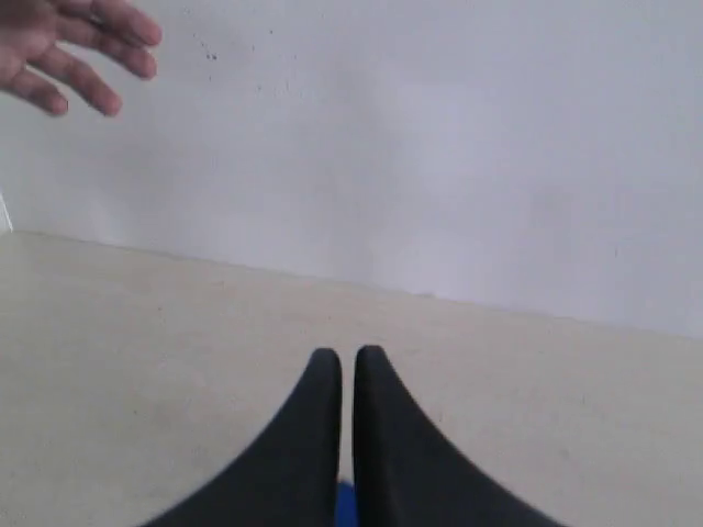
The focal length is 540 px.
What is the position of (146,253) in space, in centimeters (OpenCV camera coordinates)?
(-33.9, 2.0, 90.7)

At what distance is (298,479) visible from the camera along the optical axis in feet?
0.23

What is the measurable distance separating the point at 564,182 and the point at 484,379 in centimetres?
22.9

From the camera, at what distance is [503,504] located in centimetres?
6.4

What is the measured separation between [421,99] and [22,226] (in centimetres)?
78.6

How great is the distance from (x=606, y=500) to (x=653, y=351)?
231mm

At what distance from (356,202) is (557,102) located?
265mm

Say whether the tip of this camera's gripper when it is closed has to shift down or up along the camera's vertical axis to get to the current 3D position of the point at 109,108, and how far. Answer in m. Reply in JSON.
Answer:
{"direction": "up", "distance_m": 0.116}

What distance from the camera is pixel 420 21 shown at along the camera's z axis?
578 millimetres

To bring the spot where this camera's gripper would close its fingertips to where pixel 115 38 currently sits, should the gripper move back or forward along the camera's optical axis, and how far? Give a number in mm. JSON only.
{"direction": "forward", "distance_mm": 226}

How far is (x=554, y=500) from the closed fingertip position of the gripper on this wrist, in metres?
0.40

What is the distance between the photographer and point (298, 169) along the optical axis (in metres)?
0.71

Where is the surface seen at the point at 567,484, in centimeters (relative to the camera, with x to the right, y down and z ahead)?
(17.9, 20.1, 45.0)

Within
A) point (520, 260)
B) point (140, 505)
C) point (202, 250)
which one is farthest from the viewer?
point (202, 250)

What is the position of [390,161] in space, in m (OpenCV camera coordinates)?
(0.049, -0.097, 0.660)

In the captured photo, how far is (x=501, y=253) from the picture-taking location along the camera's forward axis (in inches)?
25.83

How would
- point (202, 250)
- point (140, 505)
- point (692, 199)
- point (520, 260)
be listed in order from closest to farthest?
1. point (140, 505)
2. point (692, 199)
3. point (520, 260)
4. point (202, 250)

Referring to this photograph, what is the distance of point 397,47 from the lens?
0.60 meters

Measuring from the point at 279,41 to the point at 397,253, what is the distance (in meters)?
0.30

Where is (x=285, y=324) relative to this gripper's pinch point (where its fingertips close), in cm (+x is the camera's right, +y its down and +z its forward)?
(-8.3, 7.5, 57.7)

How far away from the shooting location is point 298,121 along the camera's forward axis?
2.243 feet

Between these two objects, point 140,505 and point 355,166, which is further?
point 355,166

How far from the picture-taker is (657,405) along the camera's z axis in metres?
0.53

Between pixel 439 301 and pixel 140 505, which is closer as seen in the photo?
pixel 140 505

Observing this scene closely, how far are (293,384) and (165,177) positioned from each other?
0.40m

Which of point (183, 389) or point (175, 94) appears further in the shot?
point (175, 94)

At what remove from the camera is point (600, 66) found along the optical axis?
532 millimetres
